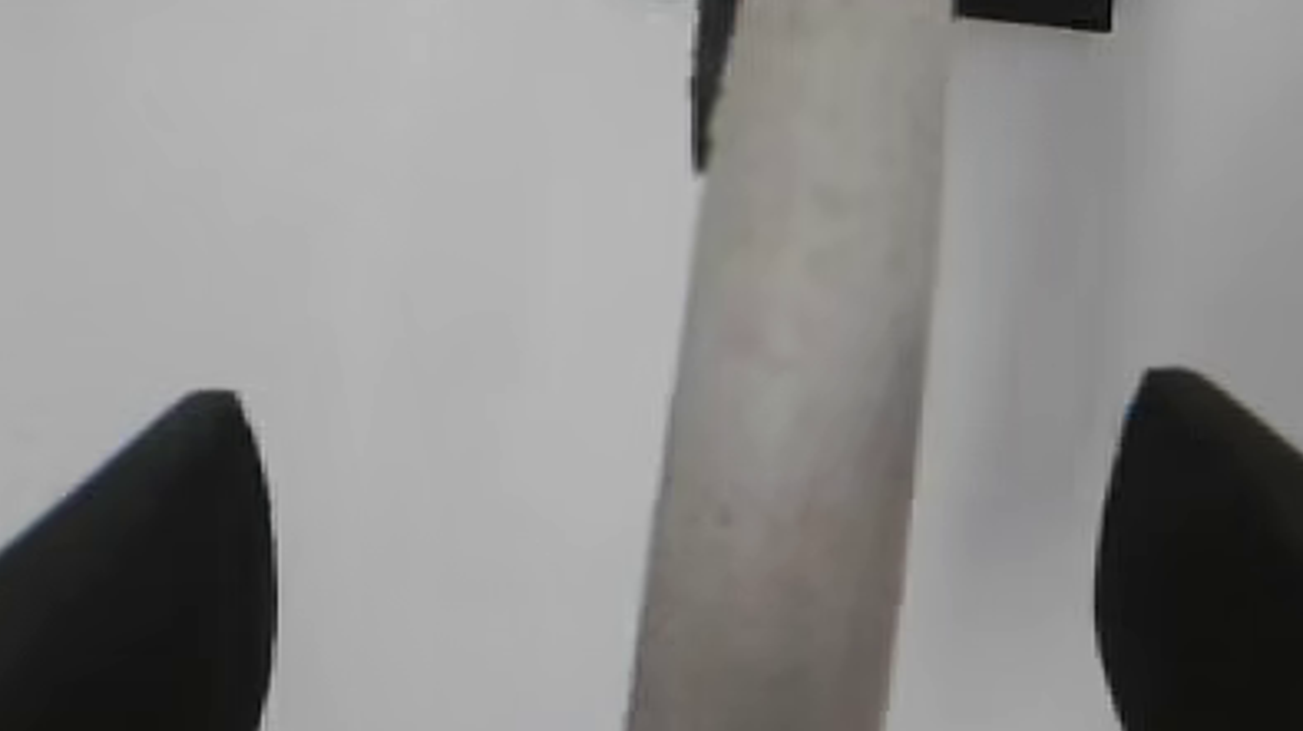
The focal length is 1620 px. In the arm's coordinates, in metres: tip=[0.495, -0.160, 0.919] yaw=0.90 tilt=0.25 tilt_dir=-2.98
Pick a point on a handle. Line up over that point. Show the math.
Handle: at (798, 266)
Where the gripper would land: (692, 513)
Gap right in the picture ~ 0.008 m
Gap up in the picture ~ 0.023 m
Picture right, in the arm's axes = (cos(yaw), sin(yaw)) = (cos(0.90), sin(0.90)) = (0.622, 0.783)
Picture up, in the arm's axes = (-sin(yaw), cos(yaw)) = (-0.783, 0.622)
Move = gap right * picture right + gap up * picture up = 0.008 * (0.622, 0.783) + 0.023 * (-0.783, 0.622) = (-0.013, 0.021) m
Target = tip + move = (0.495, -0.160) + (-0.013, 0.021) = (0.482, -0.139) m
Distance to move = sqrt((-0.013)**2 + 0.021**2) = 0.025 m
Lined up to begin with (within 0.02 m)? 0.025 >= 0.02, so no
